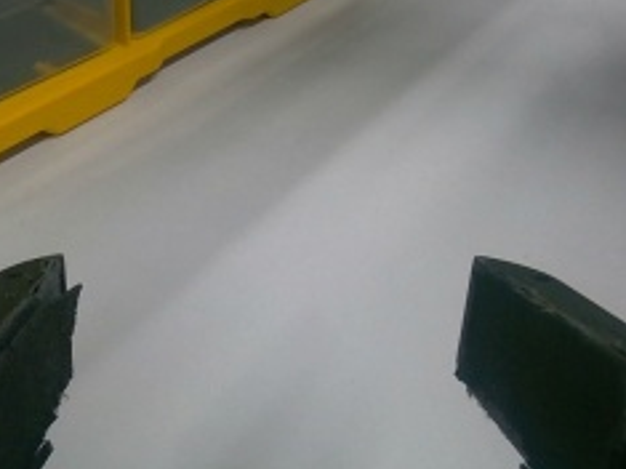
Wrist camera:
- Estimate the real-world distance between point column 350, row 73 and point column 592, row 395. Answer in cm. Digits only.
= 32.0
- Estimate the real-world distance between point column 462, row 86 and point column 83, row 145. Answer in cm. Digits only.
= 23.9
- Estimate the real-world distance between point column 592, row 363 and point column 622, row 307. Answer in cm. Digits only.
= 22.3
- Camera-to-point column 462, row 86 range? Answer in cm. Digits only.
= 38.8
